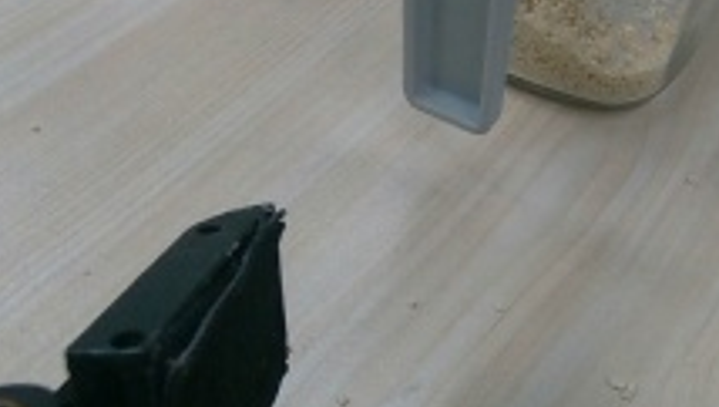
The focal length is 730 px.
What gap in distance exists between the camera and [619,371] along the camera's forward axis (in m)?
0.143

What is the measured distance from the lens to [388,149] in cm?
18.5

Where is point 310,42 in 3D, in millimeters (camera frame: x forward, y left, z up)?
(212, 13, 46)

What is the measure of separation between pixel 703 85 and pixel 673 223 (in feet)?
0.165

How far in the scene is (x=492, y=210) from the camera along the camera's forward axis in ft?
0.560

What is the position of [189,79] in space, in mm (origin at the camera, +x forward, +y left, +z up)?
(206, 45, 34)

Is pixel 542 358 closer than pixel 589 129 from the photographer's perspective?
Yes

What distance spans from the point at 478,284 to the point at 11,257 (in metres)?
0.104

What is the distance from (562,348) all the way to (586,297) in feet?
0.045

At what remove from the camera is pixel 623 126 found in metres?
0.183

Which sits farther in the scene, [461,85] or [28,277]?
[28,277]

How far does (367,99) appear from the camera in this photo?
196mm

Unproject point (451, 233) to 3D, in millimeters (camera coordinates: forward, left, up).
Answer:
(168, -22, -7)

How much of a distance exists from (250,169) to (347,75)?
40 millimetres

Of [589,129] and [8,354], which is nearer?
[8,354]

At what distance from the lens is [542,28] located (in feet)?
0.565

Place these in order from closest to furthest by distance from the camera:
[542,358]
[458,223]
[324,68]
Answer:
[542,358] < [458,223] < [324,68]

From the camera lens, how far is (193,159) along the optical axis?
188 millimetres

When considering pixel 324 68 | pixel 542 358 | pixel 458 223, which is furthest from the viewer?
pixel 324 68

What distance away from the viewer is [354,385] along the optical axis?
148mm

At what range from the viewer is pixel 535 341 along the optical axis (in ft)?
0.490

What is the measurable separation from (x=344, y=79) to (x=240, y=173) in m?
0.040

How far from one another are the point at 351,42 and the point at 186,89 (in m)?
0.047
